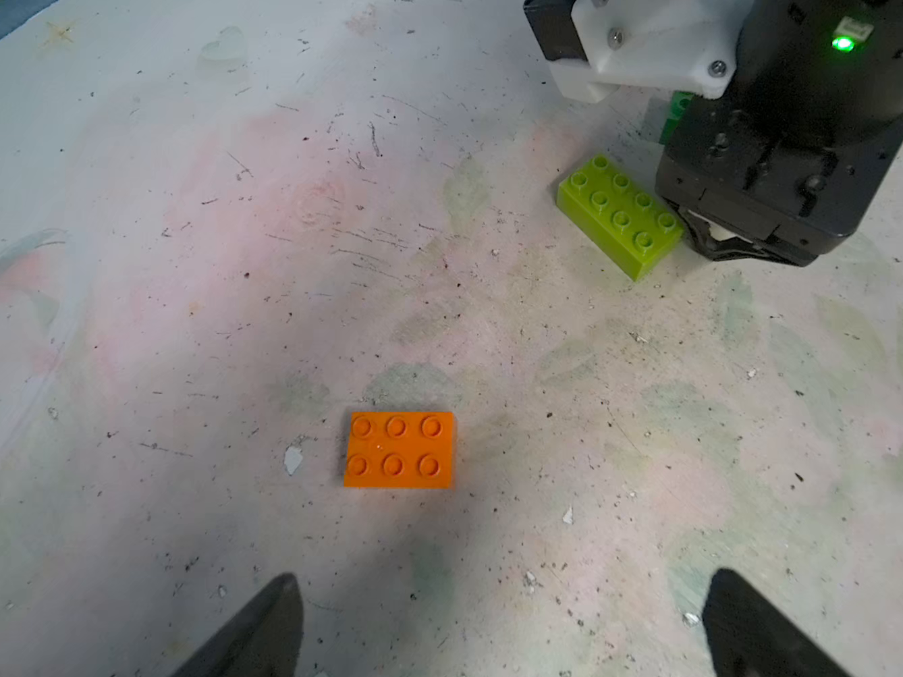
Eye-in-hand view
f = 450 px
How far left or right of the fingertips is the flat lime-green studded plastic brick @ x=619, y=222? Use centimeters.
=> right by 5.9 cm
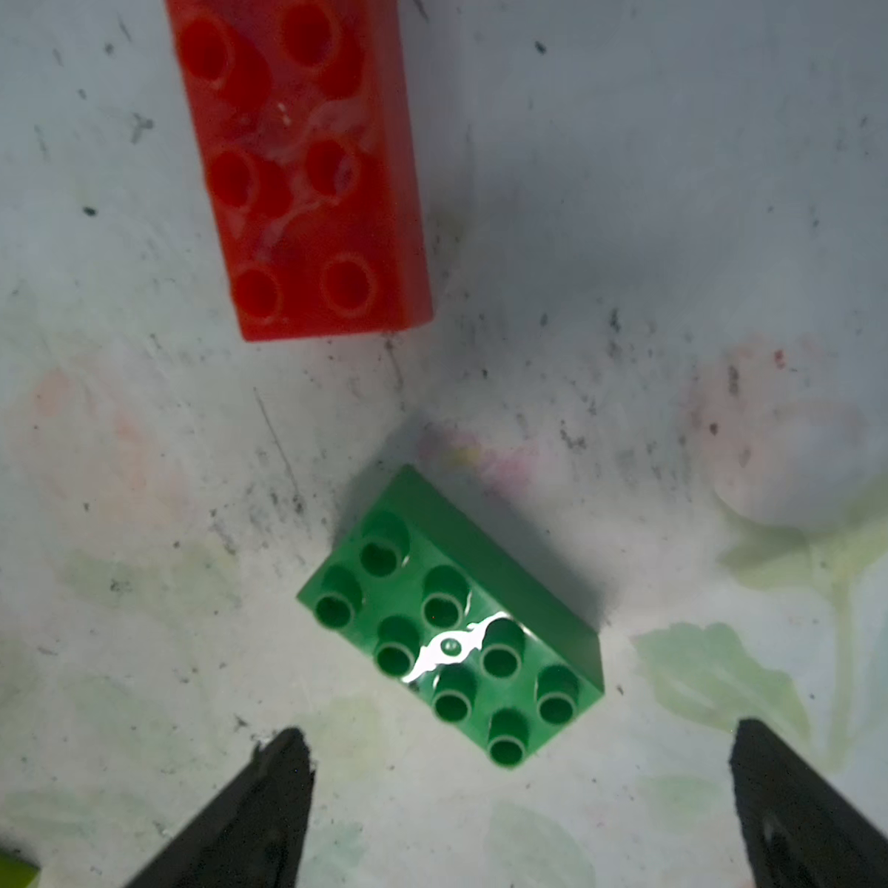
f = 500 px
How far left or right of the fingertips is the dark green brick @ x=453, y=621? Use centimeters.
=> left by 1.2 cm
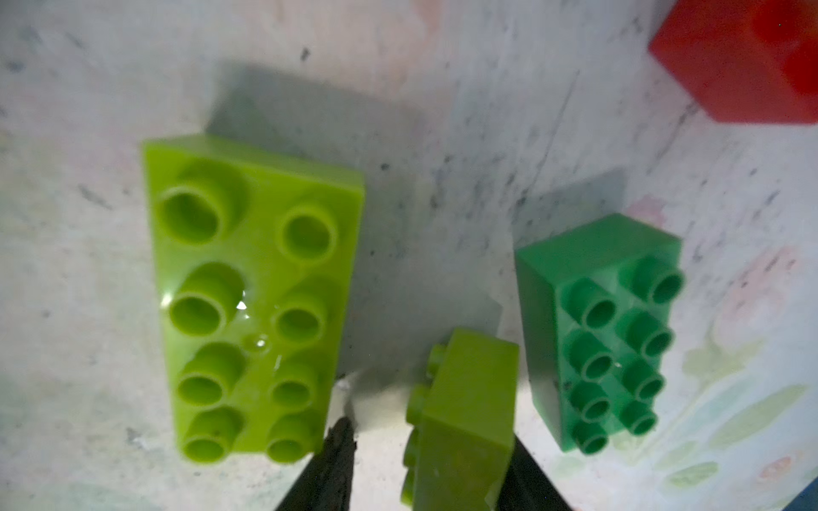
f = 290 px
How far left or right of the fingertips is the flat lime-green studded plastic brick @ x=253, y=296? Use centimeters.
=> left by 3.0 cm
